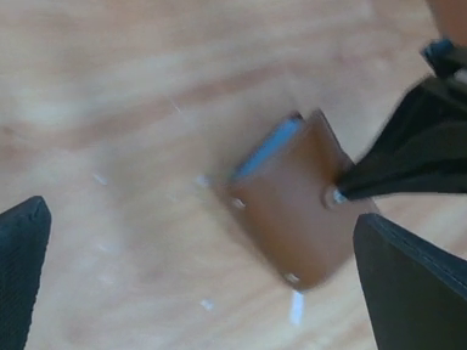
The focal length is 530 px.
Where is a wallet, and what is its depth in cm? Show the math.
Position in the image: (296, 215)
Endpoints: (265, 140), (342, 264)
Size in the image = sqrt((342 - 265)**2 + (264 - 140)**2) = 146 px
Physical size ~ 9.5 cm
Distance from the camera = focal length * physical size / size in the image = 530 * 9.5 / 146 = 34.5 cm
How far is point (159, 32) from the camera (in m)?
0.353
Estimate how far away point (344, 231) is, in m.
0.345
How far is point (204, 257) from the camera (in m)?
0.336
